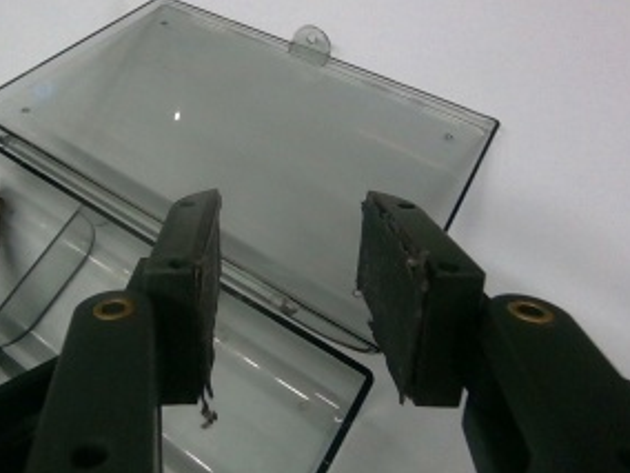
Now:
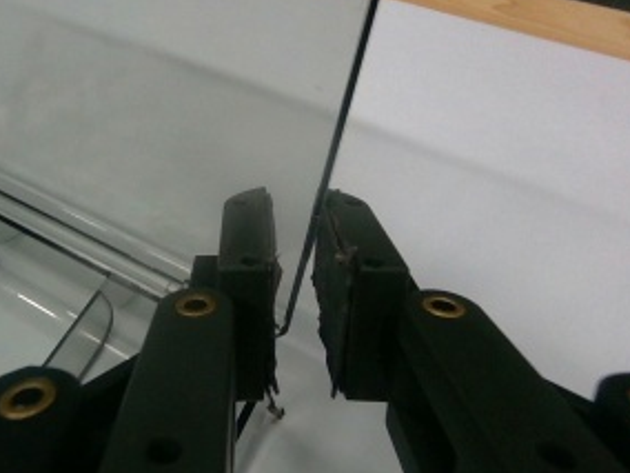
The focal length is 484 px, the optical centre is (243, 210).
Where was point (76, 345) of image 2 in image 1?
hidden
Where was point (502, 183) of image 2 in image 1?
[606, 175]
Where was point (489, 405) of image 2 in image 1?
on the gripper
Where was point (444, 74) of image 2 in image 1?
[550, 46]
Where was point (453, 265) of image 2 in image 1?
[545, 263]
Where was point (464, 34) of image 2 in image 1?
out of view
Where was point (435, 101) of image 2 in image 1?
[538, 78]
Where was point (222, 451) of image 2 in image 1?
on the gripper
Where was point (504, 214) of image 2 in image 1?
[605, 210]
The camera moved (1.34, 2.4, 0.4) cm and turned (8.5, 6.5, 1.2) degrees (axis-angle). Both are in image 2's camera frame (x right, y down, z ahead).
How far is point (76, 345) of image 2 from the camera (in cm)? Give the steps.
In image 1: hidden, so can't triangulate
Depth by eye ≈ 15.3 cm
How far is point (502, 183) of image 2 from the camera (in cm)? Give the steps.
In image 1: (606, 175)
Lens distortion: small
With the camera's turn undone = (606, 175) rotated by (-8.5, -6.5, -1.2) degrees = (526, 240)
Shift in y = 240 - 183 = 57 px
Pixels from centre = 240 - 210 = 30 px
Depth = (focal length * move down - pixels from centre * move ahead) / shift = (484 * 2.4 - 30 * 0.4) / 57 = (1161.6 - 12) / 57 = 1149.6 / 57 = 20.2 cm
